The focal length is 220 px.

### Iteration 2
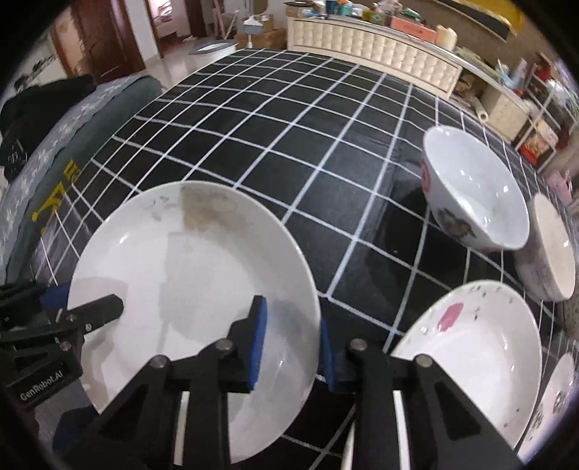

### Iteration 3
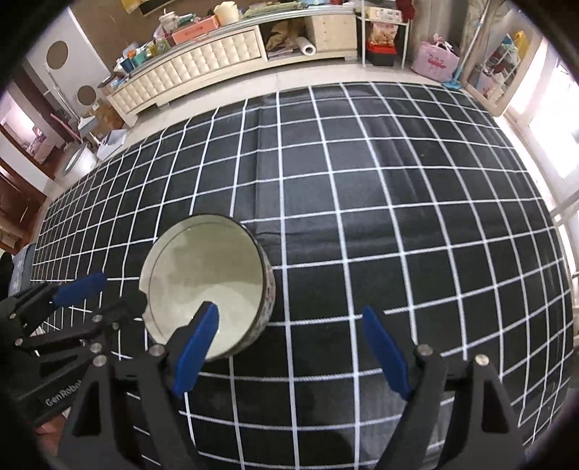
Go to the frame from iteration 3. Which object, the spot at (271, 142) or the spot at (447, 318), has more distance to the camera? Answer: The spot at (271, 142).
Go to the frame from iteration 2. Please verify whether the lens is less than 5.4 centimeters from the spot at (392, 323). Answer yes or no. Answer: No.
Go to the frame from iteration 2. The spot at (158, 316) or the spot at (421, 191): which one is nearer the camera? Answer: The spot at (158, 316).
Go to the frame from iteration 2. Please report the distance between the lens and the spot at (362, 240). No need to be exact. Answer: Approximately 14 centimeters.
